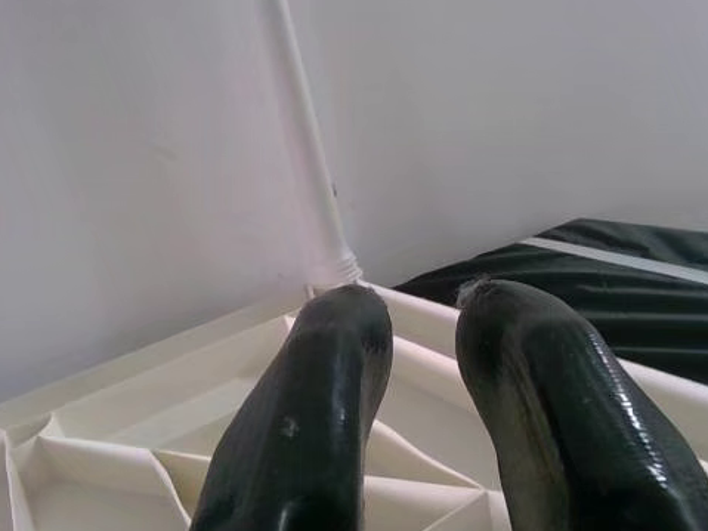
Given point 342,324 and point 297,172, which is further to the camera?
point 297,172

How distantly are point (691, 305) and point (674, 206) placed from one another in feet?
1.309

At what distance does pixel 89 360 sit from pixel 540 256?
1.395ft

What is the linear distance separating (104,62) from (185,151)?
0.292 feet

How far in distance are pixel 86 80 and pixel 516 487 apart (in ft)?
1.585

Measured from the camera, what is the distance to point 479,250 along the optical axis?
0.648m

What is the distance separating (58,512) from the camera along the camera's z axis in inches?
12.15

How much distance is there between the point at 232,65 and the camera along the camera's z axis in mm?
503

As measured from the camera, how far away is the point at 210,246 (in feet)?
1.679

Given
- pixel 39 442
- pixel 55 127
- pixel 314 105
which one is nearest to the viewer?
pixel 39 442

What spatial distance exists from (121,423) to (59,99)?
0.251 meters

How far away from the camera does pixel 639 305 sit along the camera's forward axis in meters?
0.441

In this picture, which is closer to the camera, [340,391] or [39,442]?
[340,391]

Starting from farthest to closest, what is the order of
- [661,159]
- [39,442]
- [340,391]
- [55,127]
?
[661,159] > [55,127] > [39,442] > [340,391]

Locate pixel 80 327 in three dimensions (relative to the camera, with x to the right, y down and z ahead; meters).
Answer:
(-0.218, 0.050, 0.471)

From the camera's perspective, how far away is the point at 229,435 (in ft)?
0.219

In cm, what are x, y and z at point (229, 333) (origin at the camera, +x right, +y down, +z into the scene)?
(-10.4, 5.8, 49.1)

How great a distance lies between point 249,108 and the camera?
512 mm

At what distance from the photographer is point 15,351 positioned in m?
0.450

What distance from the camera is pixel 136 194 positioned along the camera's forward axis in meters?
0.485

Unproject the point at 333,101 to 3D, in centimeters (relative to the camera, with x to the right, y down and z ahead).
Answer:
(-2.0, -15.0, 54.8)

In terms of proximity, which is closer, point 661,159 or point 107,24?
point 107,24

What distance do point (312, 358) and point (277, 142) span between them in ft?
1.549
